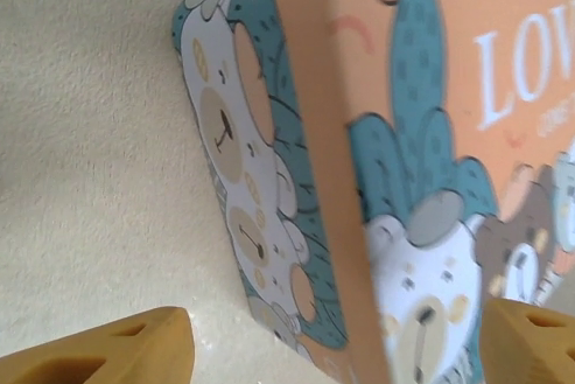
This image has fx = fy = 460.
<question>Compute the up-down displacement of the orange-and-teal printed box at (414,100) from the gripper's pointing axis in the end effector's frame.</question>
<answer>up: 4.0 centimetres</answer>
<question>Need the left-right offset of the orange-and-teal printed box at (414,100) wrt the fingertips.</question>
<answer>right: 1.8 centimetres</answer>
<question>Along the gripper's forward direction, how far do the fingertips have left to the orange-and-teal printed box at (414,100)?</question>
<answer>2.4 centimetres</answer>
